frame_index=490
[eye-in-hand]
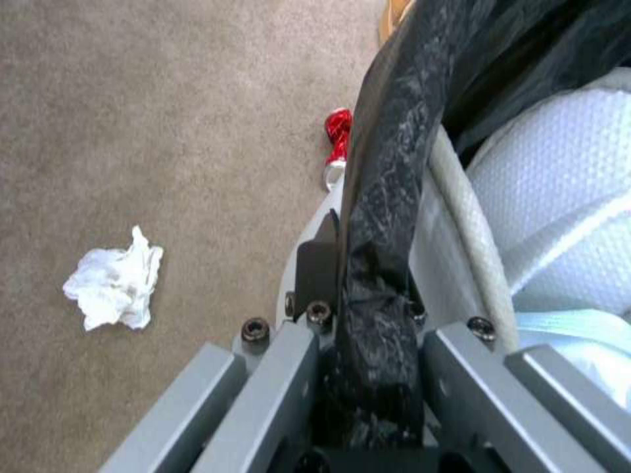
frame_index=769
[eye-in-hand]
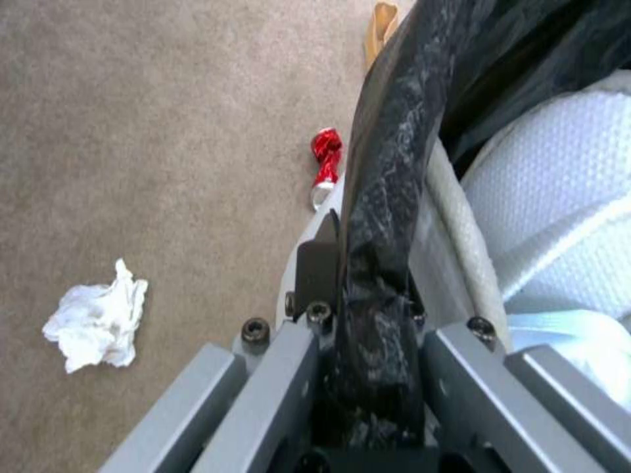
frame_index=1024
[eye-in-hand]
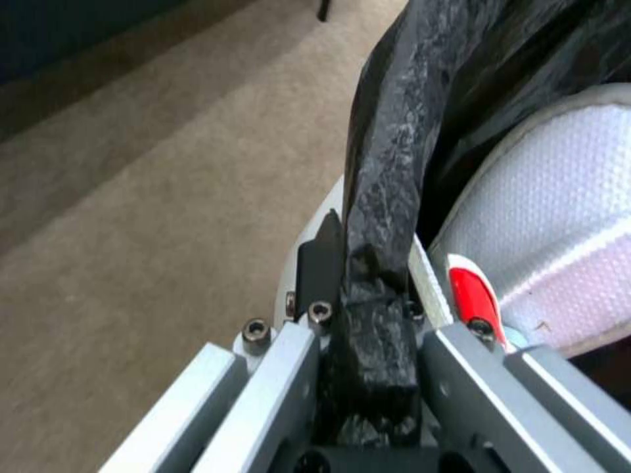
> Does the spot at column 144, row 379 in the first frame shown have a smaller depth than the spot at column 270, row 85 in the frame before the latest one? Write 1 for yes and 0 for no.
1
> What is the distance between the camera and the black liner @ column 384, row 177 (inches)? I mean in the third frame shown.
4
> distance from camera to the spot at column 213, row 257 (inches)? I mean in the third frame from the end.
18
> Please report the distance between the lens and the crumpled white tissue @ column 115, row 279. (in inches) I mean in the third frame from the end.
15
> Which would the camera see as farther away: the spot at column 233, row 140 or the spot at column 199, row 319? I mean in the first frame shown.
spot at column 233, row 140
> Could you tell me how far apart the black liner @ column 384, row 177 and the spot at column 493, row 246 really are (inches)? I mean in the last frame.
6
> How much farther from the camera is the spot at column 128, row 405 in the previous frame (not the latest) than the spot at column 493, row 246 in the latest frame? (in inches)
7
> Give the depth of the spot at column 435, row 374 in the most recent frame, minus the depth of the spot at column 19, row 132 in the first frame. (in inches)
-13
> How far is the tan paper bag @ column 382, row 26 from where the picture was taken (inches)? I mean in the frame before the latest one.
28
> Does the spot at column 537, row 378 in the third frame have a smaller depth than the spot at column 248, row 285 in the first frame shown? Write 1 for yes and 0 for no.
1
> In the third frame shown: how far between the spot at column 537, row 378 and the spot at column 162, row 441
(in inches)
3
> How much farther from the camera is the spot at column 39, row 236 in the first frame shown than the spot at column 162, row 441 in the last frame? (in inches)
13
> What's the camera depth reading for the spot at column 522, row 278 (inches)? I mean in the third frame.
7
